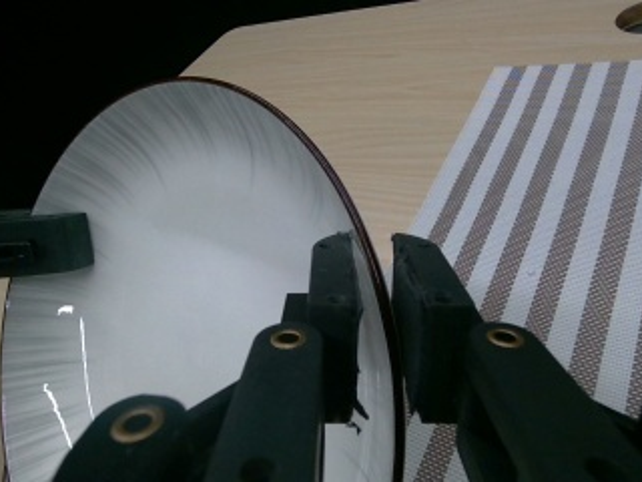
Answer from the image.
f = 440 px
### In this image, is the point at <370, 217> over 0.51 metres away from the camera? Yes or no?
No.

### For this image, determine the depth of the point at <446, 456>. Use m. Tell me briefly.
Close to 0.185 metres.

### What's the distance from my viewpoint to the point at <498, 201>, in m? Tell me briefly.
0.262 metres from the camera.

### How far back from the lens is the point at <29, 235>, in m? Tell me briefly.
That's 0.172 metres.

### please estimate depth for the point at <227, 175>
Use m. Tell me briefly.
Looks like 0.150 metres.

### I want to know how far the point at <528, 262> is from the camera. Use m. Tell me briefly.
I'd say 0.228 metres.

